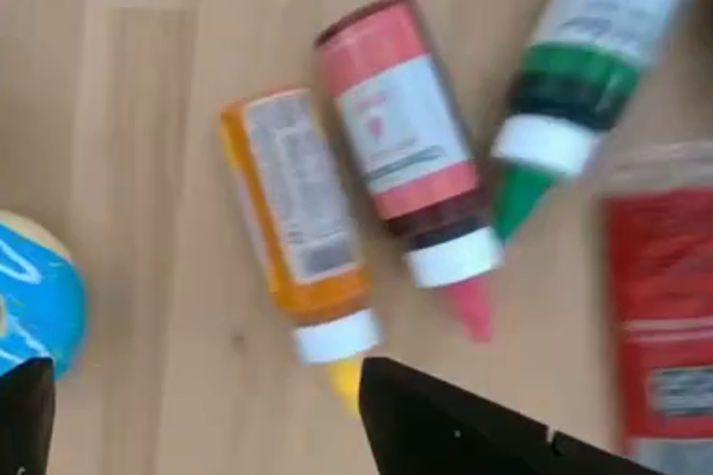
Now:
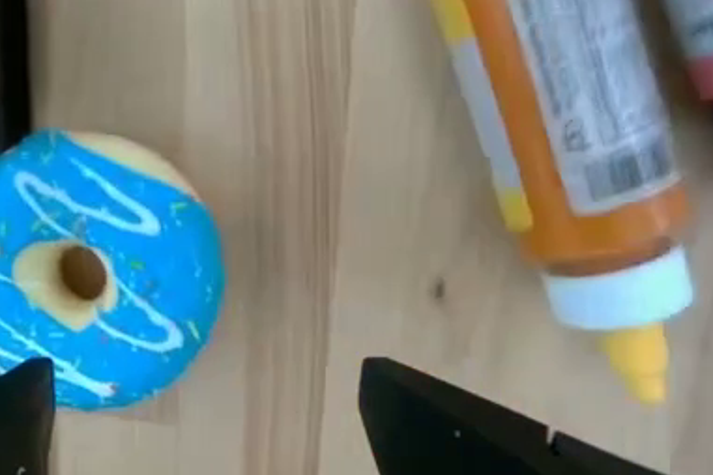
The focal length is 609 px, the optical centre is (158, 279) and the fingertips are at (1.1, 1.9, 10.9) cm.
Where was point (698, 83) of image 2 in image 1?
[374, 209]
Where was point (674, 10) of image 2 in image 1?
[358, 163]
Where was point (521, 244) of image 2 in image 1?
[274, 301]
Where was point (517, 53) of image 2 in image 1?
[259, 182]
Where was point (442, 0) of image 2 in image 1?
[225, 146]
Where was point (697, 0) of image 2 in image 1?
[365, 161]
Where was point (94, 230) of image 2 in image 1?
out of view
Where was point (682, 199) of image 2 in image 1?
[360, 277]
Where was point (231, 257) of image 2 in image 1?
[95, 310]
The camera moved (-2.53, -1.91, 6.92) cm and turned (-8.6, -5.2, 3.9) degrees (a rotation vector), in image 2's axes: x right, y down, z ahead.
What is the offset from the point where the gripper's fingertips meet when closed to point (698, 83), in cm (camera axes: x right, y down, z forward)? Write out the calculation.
Match in image 1: (374, 209)
Lens distortion: small
With the camera's turn undone = (374, 209) rotated by (8.6, 5.2, -3.9) degrees = (438, 92)
Disparity in x = 438 - 698 = -260 px
Pixels from centre = 438 - 158 = 280 px
Depth = (focal length × move right - pixels from centre × move ahead) / disparity = (609 × (-2.53) - 280 × 6.92) / (-260) = (-1540.77 - 1937.6) / (-260) = -3478.37 / (-260) = 13.4 cm
Right of the camera = (x - centre x) × depth / focal length = (698 - 158) × 13.4 / 609 = 11.9 cm
Down from the camera = (y - centre y) × depth / focal length = (83 - 279) × 13.4 / 609 = -4.3 cm
From the fingertips = (right, down, depth) - fingertips = (11.9, -4.3, 13.4) - (1.1, 1.9, 10.9) = (10.8, -6.2, 2.5) cm
Between the fingers? no
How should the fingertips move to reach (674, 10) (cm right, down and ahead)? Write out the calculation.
Match in image 1: (358, 163)
Lens distortion: small
With the camera's turn undone = (358, 163) rotated by (8.6, 5.2, -3.9) degrees = (419, 42)
Disparity in x = 419 - 674 = -255 px
Pixels from centre = 419 - 158 = 261 px
Depth = (focal length × move right - pixels from centre × move ahead) / disparity = (609 × (-2.53) - 261 × 6.92) / (-255) = (-1540.77 - 1806.12) / (-255) = -3346.89 / (-255) = 13.1 cm
Right of the camera = (x - centre x) × depth / focal length = (674 - 158) × 13.1 / 609 = 11.1 cm
Down from the camera = (y - centre y) × depth / focal length = (10 - 279) × 13.1 / 609 = -5.8 cm
From the fingertips = (right, down, depth) - fingertips = (11.1, -5.8, 13.1) - (1.1, 1.9, 10.9) = (10.0, -7.7, 2.2) cm
Between the fingers? no
